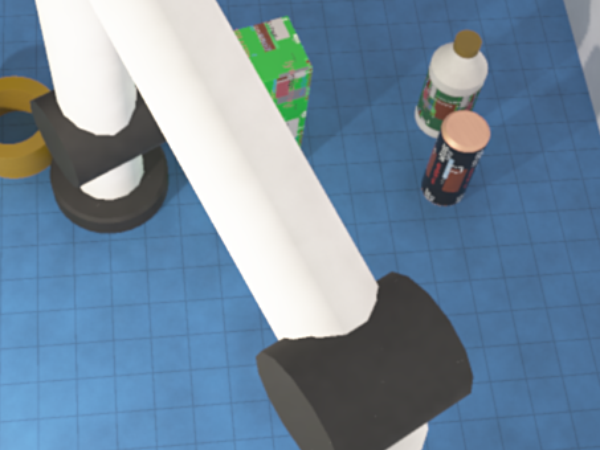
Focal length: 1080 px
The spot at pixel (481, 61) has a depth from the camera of 122.5 centimetres.
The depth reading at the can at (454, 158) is 117.9 centimetres.
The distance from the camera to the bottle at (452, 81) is 122.3 centimetres.
